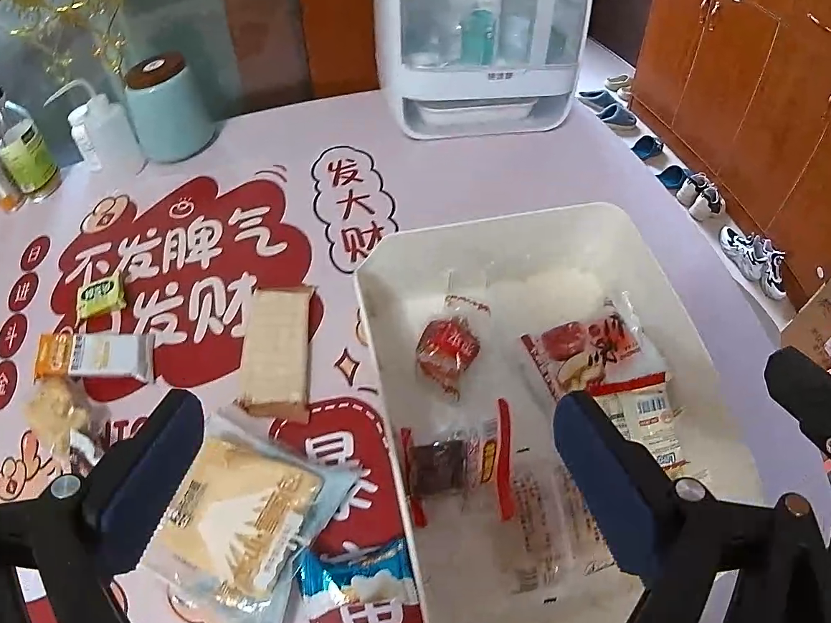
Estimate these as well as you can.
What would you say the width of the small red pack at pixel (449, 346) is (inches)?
1.8 in
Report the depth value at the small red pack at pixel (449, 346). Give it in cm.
32.7 cm
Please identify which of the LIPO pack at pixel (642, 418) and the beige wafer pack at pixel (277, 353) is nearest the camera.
the LIPO pack
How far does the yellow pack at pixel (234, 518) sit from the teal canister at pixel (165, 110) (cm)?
46.8 cm
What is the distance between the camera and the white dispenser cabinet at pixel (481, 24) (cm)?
43.9 cm
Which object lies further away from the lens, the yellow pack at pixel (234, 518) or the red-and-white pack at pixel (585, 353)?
the red-and-white pack
